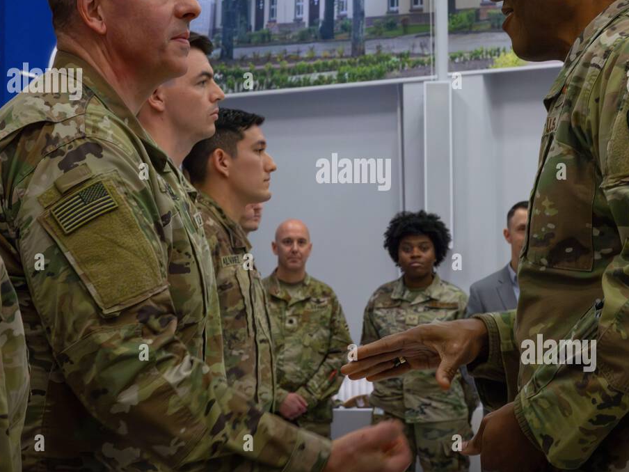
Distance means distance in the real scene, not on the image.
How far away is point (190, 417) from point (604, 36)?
103cm

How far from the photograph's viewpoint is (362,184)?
8322 mm

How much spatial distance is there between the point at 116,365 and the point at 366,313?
4.43 m

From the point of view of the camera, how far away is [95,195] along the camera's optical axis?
1663 mm

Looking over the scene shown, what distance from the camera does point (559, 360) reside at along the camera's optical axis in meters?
1.61

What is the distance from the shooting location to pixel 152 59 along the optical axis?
6.77ft

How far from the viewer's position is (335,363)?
5744mm

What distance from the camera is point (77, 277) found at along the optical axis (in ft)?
5.35

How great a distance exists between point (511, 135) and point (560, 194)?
6.31 m

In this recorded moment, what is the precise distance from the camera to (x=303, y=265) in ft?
19.6

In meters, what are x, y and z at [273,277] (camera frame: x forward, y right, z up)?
(6.04, -0.26, -0.27)

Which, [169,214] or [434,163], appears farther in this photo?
[434,163]

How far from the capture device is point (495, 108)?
7924 mm

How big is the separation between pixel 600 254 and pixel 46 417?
1056mm

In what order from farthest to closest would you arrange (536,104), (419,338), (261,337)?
(536,104) > (261,337) > (419,338)

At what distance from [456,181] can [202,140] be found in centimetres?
444

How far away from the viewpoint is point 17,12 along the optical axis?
5.98 meters

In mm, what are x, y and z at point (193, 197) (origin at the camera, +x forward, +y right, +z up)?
(2964, -387, 124)

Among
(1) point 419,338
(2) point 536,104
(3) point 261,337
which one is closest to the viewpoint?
(1) point 419,338

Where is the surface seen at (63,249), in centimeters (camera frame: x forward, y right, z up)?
(163, -44, -2)

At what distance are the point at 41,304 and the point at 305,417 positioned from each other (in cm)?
411

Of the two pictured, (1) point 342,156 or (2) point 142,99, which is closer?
(2) point 142,99

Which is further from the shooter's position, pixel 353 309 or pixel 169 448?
pixel 353 309
